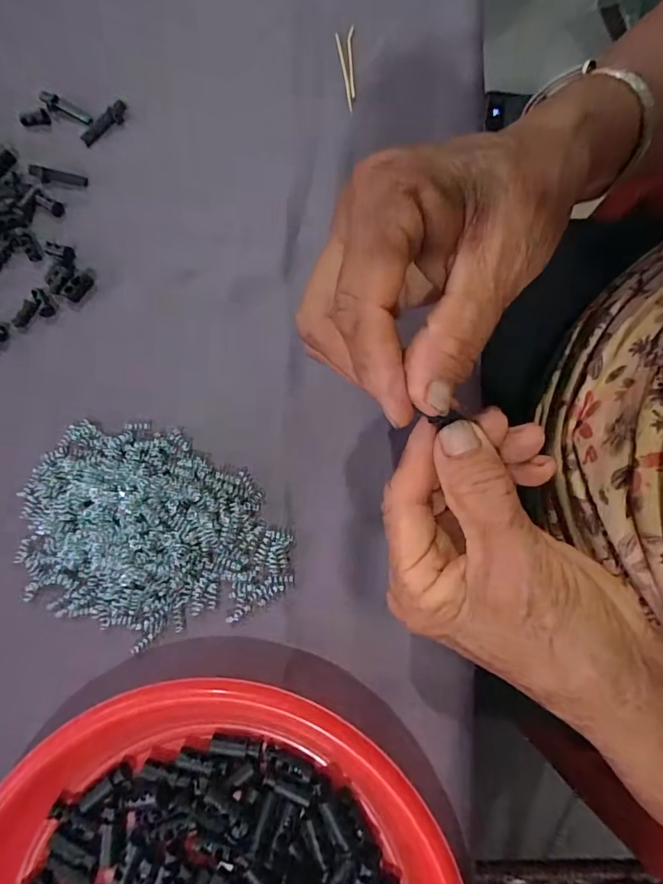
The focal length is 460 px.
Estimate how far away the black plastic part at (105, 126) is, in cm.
28.6
